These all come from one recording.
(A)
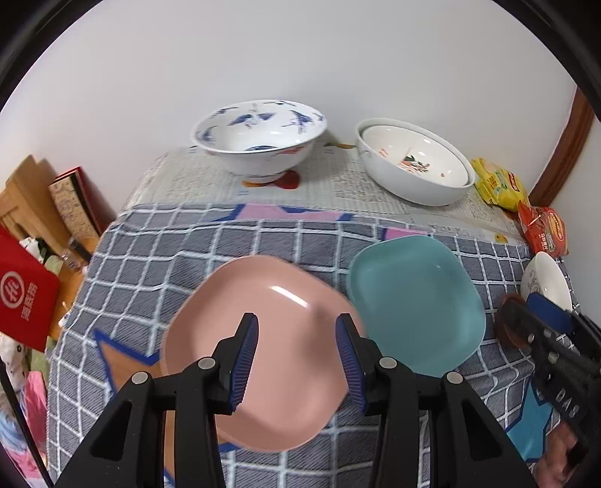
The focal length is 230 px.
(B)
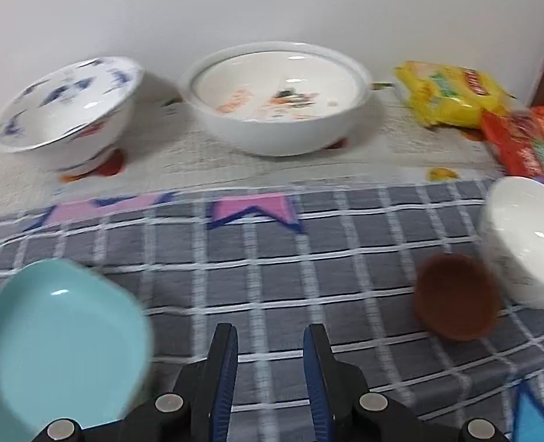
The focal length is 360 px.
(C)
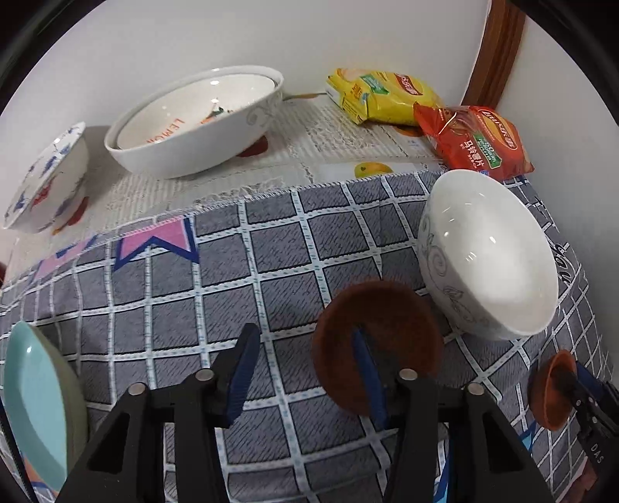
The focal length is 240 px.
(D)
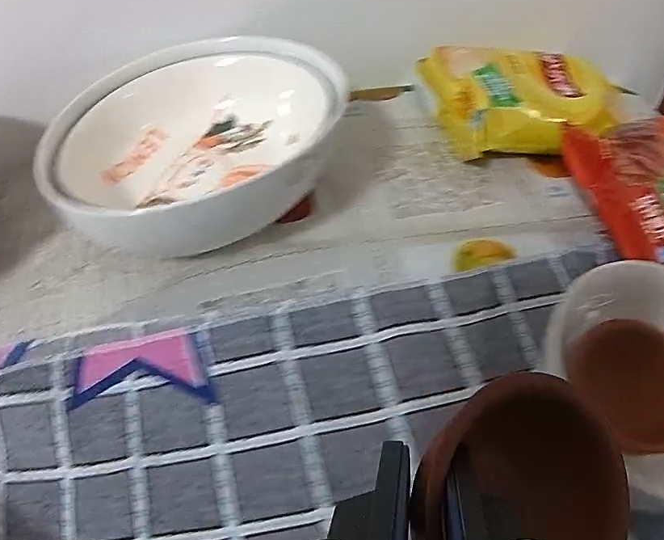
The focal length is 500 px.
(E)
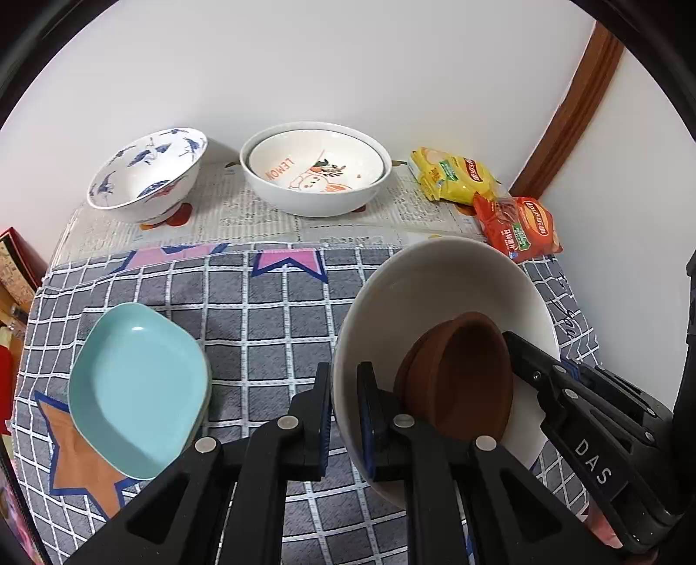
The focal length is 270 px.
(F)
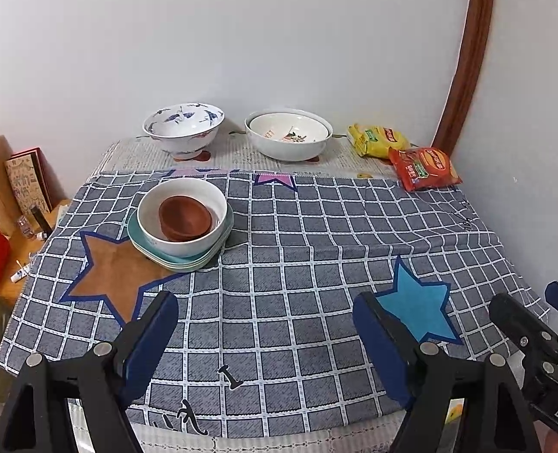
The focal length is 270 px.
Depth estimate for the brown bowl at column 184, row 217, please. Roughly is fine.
About 0.35 meters.
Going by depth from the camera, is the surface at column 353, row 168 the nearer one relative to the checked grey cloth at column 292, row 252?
No.
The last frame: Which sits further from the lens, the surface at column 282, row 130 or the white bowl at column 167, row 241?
The surface at column 282, row 130.
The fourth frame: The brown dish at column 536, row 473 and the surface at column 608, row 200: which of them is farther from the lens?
The surface at column 608, row 200.
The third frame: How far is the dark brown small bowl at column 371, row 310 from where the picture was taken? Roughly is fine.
About 0.13 meters.
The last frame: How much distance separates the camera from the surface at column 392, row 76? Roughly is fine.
About 0.60 meters.
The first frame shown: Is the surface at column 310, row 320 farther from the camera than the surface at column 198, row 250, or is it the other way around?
The surface at column 198, row 250.
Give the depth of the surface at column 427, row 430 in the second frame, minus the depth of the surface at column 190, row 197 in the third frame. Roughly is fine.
-0.11 meters.
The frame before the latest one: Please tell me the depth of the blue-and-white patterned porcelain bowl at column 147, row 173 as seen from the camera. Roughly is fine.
About 0.30 meters.
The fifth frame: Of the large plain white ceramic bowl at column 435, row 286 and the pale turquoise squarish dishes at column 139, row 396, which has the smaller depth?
The large plain white ceramic bowl.
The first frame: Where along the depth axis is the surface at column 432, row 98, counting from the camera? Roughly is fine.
About 0.29 meters.
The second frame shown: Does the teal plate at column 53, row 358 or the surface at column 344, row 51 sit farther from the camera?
The surface at column 344, row 51.
